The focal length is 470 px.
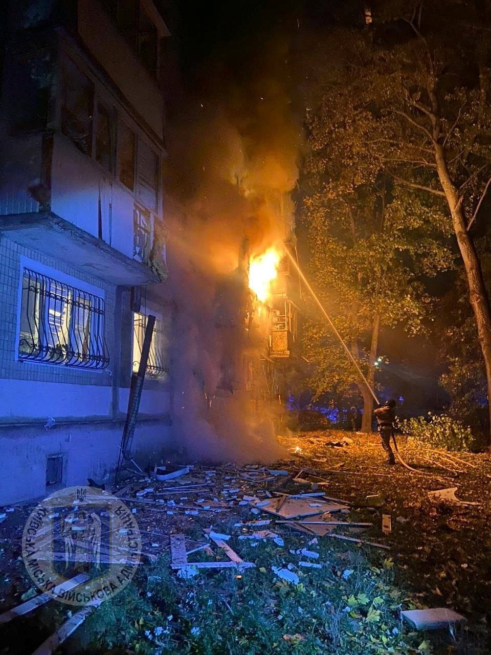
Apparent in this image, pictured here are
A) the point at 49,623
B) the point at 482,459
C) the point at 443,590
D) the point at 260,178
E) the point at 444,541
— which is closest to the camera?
the point at 49,623

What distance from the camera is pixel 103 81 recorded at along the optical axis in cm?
782

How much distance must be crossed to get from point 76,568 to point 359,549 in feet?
9.26

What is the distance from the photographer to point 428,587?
4.12 m

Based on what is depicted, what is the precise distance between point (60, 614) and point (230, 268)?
12.6 m

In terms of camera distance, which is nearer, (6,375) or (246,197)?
(6,375)

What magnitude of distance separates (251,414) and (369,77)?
12298 millimetres

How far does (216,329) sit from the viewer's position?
13.9 m

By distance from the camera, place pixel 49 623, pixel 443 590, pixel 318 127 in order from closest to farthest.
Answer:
1. pixel 49 623
2. pixel 443 590
3. pixel 318 127

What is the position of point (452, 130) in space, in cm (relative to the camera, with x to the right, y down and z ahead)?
(596, -568, 1345)

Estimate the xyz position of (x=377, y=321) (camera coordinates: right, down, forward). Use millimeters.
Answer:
(6438, -313, 22812)

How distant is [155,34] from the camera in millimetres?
10133

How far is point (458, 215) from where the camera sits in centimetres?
1381

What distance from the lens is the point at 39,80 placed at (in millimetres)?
6828

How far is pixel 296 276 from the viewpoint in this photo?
24469 mm

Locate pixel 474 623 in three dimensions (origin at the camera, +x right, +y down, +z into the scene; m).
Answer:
(1.71, 2.21, 3.49)

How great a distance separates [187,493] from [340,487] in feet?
8.88

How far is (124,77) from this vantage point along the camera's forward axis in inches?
335

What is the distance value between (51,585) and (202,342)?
934 centimetres

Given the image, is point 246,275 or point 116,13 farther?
point 246,275

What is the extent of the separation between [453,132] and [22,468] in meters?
14.2

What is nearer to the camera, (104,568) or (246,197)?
(104,568)

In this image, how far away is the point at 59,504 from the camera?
21.2ft
